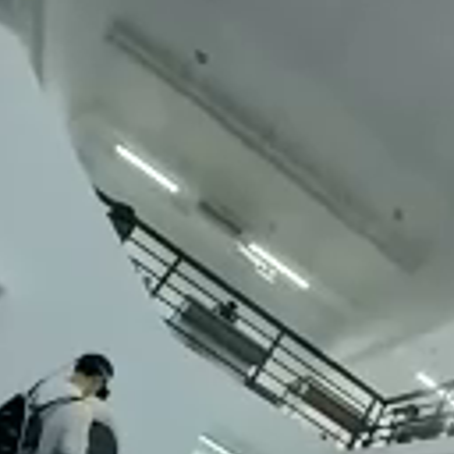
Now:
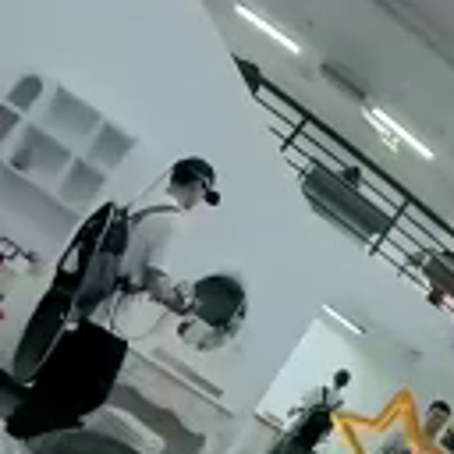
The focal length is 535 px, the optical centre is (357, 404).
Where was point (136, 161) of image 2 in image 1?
[5, 310]
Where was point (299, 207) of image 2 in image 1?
[175, 346]
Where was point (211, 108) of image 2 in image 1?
[81, 263]
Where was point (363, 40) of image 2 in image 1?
[237, 178]
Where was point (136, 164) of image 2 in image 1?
[4, 314]
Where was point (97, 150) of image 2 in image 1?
out of view
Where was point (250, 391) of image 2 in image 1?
out of view
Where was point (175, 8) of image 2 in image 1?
[48, 155]
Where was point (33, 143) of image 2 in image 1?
out of view
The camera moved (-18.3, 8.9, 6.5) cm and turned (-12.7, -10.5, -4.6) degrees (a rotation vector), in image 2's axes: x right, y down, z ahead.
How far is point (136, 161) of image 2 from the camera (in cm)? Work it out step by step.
In image 1: (5, 310)
Lens distortion: too large to triangulate
Depth ≈ 334.9 cm
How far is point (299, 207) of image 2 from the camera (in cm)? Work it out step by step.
In image 1: (175, 346)
Lens distortion: too large to triangulate
Depth ≈ 387.2 cm
